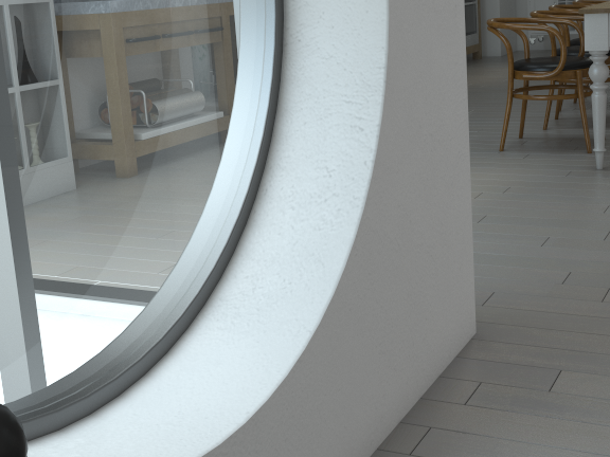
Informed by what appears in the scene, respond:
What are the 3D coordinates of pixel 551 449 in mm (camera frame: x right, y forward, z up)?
(526, 2013, -470)

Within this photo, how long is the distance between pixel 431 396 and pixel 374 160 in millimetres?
661

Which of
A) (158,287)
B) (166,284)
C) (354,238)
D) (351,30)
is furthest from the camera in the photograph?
(158,287)

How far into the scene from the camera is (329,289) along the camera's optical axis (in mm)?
1853

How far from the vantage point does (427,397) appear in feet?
7.55

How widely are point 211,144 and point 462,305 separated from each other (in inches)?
1322

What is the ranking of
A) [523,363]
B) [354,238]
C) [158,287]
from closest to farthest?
[354,238] < [523,363] < [158,287]

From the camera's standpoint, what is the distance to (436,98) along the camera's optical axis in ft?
7.50

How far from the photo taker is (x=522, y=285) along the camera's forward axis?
303 centimetres

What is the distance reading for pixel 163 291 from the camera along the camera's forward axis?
58.5 ft

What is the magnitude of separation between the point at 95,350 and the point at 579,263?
32.3 meters

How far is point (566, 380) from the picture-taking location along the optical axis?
7.64ft

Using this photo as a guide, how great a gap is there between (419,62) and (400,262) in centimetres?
47

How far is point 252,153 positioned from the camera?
207 centimetres

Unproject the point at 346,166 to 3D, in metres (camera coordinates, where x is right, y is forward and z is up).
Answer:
(0.09, 2.00, 0.13)

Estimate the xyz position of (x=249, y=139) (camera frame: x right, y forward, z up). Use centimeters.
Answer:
(-104, 1770, 169)

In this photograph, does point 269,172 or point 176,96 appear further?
point 176,96

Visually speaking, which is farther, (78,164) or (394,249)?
(78,164)

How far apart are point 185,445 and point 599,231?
8.05 ft

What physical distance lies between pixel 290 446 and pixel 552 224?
2241 mm

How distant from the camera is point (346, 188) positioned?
1979 millimetres

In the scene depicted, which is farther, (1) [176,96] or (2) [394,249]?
(1) [176,96]

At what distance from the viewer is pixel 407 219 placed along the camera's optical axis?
216 centimetres
